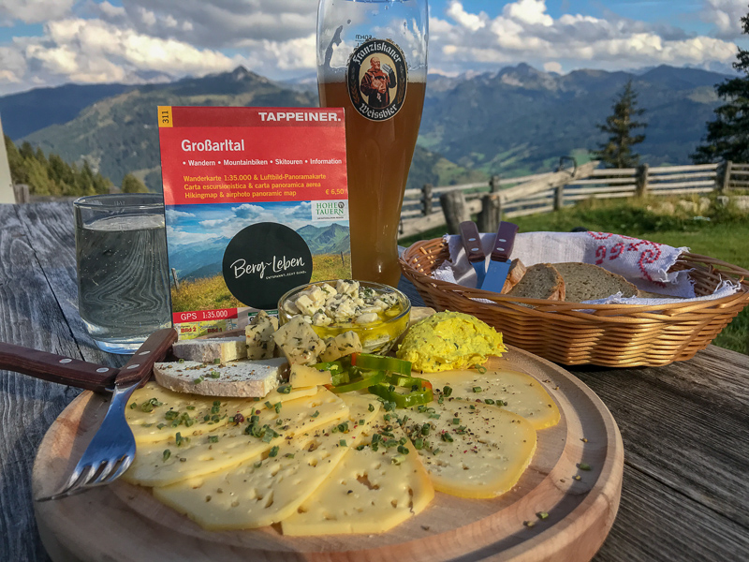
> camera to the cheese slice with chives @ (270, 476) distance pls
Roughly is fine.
approximately 27 cm
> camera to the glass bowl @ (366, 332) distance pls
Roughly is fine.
approximately 36 cm
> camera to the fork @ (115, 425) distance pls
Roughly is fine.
approximately 29 cm
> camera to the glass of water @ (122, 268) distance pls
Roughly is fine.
approximately 39 cm
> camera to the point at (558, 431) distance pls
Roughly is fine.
approximately 32 cm
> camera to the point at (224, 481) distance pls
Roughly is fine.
approximately 27 cm
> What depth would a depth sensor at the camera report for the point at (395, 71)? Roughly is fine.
approximately 43 cm
